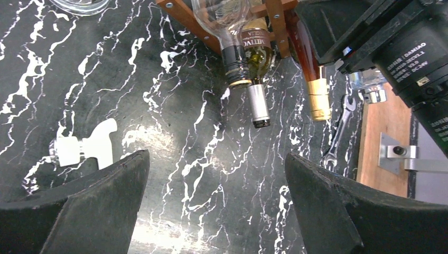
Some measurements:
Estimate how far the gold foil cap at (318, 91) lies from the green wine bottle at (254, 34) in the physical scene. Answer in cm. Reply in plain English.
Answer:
Straight-line distance, the green wine bottle at (254, 34) to the gold foil cap at (318, 91): 13.0 cm.
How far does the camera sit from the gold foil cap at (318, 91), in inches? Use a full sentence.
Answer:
The depth of the gold foil cap at (318, 91) is 13.6 in.
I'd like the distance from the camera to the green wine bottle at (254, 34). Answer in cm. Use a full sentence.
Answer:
In camera coordinates, the green wine bottle at (254, 34) has a depth of 34.4 cm.
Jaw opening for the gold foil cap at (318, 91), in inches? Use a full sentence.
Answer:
To grasp the gold foil cap at (318, 91), the gripper must open about 1.1 in.
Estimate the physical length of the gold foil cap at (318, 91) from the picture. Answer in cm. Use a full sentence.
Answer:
Measured end to end, the gold foil cap at (318, 91) is approximately 6.2 cm.
